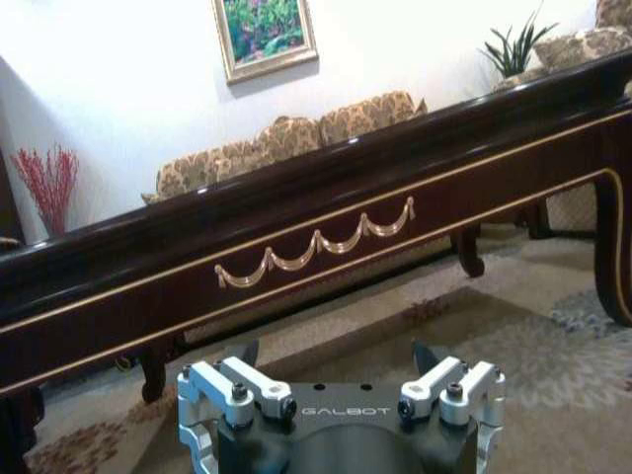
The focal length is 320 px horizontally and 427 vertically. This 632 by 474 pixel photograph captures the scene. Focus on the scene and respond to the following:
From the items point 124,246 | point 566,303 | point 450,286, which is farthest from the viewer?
point 450,286

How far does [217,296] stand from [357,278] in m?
1.284

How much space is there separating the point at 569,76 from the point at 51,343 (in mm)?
1212

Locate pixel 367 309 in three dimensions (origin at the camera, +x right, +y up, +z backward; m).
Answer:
(0.236, -0.244, -1.538)

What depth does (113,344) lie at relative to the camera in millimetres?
678

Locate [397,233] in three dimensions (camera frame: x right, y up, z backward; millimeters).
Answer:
(179, 14, -730)

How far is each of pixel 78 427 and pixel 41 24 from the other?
248.0cm

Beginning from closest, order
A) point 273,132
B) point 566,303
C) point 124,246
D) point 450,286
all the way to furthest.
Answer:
point 124,246 → point 566,303 → point 450,286 → point 273,132

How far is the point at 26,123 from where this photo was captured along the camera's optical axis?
2.496m

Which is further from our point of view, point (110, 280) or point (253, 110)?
point (253, 110)

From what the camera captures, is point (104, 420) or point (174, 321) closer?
point (174, 321)

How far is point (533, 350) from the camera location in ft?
2.751

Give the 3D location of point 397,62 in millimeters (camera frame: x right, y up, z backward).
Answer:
(682, 1162, -2765)

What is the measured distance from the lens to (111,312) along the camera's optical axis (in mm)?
676

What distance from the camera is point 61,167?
245.2 centimetres

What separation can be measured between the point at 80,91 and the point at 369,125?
229.0 cm

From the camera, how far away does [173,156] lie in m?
2.604

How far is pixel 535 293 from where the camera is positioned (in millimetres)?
1122

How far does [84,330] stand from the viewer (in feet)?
2.202

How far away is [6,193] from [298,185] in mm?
2918

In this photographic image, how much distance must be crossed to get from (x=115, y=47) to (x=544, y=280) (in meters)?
3.089

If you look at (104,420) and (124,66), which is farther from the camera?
(124,66)

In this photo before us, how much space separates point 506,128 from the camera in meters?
0.740
